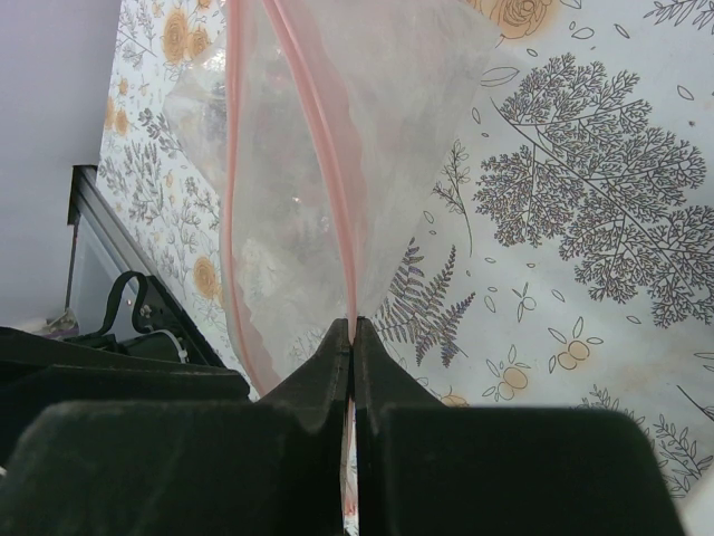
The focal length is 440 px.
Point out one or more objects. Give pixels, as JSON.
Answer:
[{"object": "zipper", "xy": [348, 268]}, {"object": "bag", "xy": [324, 145]}]

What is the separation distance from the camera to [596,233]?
0.197m

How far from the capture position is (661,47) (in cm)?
17.3

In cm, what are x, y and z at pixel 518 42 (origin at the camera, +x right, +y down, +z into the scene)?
(7.7, -11.0, 20.7)

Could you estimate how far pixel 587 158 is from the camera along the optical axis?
0.195m

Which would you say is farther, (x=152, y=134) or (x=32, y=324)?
(x=32, y=324)

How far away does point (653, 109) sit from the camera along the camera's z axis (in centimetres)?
17.7

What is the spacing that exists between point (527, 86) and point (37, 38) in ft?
1.656

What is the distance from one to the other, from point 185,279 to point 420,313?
273mm

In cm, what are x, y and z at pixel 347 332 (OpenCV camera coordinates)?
(-0.3, 1.7, 12.9)

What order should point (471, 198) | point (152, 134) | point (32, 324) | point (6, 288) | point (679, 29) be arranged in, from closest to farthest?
1. point (679, 29)
2. point (471, 198)
3. point (152, 134)
4. point (6, 288)
5. point (32, 324)

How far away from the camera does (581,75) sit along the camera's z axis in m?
0.192

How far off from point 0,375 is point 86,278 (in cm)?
57.5

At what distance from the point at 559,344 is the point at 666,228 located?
0.229 ft

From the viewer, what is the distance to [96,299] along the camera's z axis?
604 mm

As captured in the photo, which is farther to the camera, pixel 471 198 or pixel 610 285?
pixel 471 198

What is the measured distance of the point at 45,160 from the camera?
1.767 feet

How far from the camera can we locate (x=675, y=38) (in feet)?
0.558
